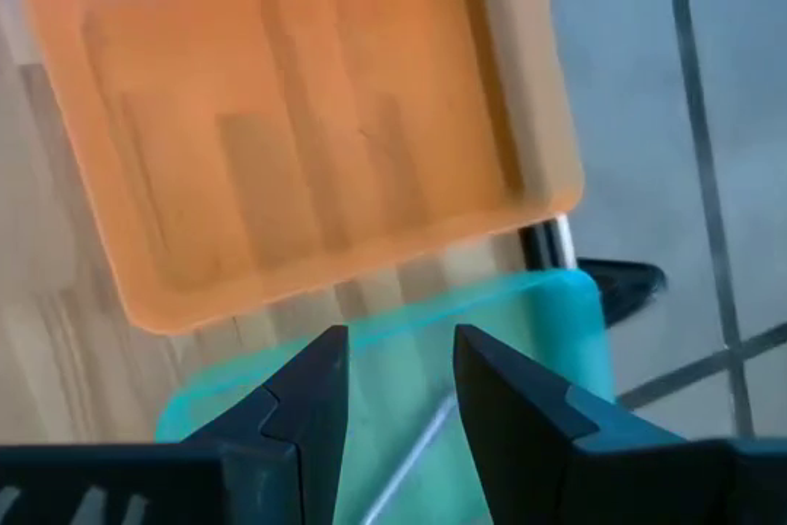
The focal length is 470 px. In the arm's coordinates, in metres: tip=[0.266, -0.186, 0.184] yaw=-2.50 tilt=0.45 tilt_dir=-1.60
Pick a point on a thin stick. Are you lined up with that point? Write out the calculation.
Thin stick: at (424, 439)
Spot straight below the gripper: (291, 289)
Gap right in the image ~ 0.092 m
Gap up in the image ~ -0.105 m
Image right, in the arm's axes = (cos(yaw), sin(yaw)) = (cos(-2.50), sin(-2.50)) = (-0.801, -0.598)
Image up, in the arm's axes = (-sin(yaw), cos(yaw)) = (0.598, -0.801)
Move = gap right * image right + gap up * image up = 0.092 * (-0.801, -0.598) + (-0.105) * (0.598, -0.801) = (-0.136, 0.029) m
Goal = tip + move = (0.266, -0.186) + (-0.136, 0.029) = (0.130, -0.157) m
Distance to move = sqrt((-0.136)**2 + 0.029**2) = 0.139 m
Lined up (within 0.02 m)? 0.139 >= 0.02, so no
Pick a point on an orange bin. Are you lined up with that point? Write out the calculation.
Orange bin: at (296, 161)
Spot straight below the gripper: (291, 289)
Gap right in the image ~ 0.003 m
Gap up in the image ~ 0.080 m
Image right, in the arm's axes = (cos(yaw), sin(yaw)) = (cos(-2.50), sin(-2.50)) = (-0.801, -0.598)
Image up, in the arm's axes = (-sin(yaw), cos(yaw)) = (0.598, -0.801)
Move = gap right * image right + gap up * image up = 0.003 * (-0.801, -0.598) + 0.080 * (0.598, -0.801) = (0.045, -0.066) m
Goal = tip + move = (0.266, -0.186) + (0.045, -0.066) = (0.311, -0.252) m
Distance to move = sqrt(0.045**2 + (-0.066)**2) = 0.080 m
Lined up (within 0.02 m)? 0.080 >= 0.02, so no
